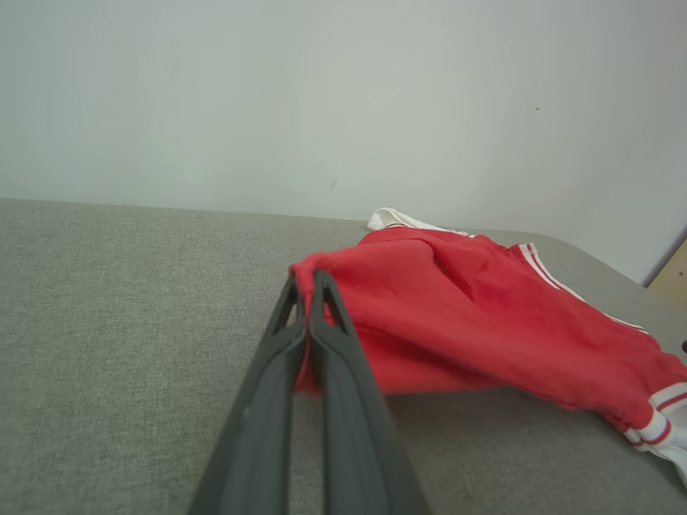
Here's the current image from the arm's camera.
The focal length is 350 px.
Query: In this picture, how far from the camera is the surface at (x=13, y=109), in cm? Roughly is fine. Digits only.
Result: 37
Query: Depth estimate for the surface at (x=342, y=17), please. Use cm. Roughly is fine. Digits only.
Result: 48
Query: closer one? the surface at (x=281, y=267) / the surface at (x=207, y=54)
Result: surface at (x=281, y=267)
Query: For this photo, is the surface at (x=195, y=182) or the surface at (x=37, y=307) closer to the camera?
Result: surface at (x=37, y=307)
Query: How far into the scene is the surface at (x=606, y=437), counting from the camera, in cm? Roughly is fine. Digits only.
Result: 24
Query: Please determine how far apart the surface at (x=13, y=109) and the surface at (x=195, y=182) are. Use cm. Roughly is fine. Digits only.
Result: 23
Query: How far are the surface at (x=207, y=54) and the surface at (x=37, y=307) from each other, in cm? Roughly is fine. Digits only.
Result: 39
